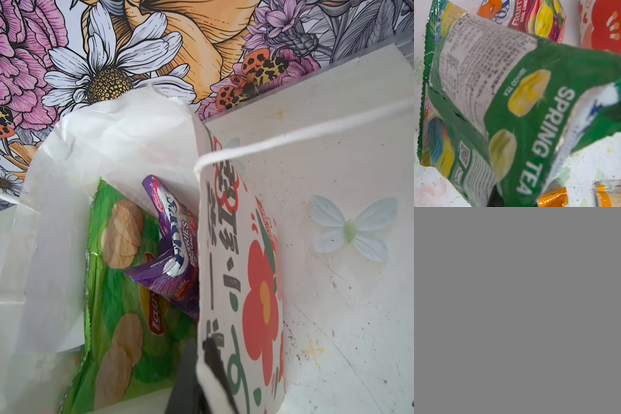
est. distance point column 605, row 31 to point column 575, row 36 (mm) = 87
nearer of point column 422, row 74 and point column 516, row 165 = point column 516, row 165
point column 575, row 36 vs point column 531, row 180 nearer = point column 531, row 180
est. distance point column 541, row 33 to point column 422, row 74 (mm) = 170
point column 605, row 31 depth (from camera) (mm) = 274
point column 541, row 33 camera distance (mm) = 288
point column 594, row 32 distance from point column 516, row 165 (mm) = 275
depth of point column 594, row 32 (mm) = 295
